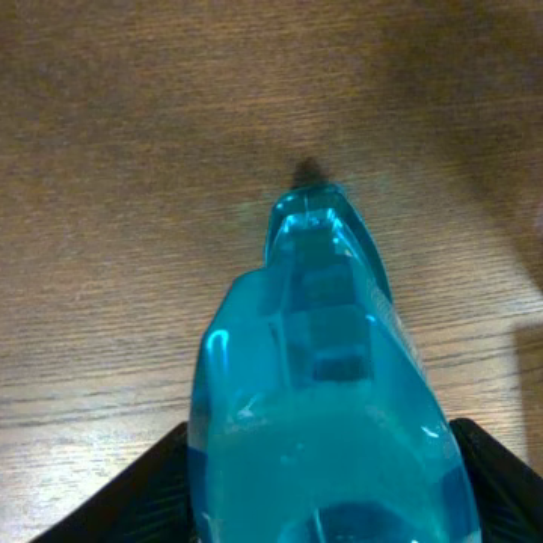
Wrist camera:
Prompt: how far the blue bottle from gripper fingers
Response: roughly 1.0 inches

